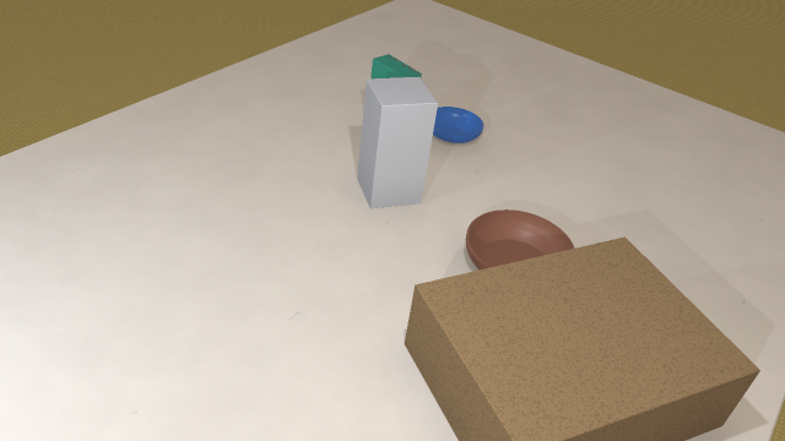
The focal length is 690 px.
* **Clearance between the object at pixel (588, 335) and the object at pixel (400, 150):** 8 inches
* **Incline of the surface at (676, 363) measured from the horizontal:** 0°
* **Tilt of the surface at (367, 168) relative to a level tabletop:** 90°
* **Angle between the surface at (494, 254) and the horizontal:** 0°
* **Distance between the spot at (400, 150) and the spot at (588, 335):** 12 inches
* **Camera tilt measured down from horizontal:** 38°
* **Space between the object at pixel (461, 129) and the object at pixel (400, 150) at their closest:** 3 inches
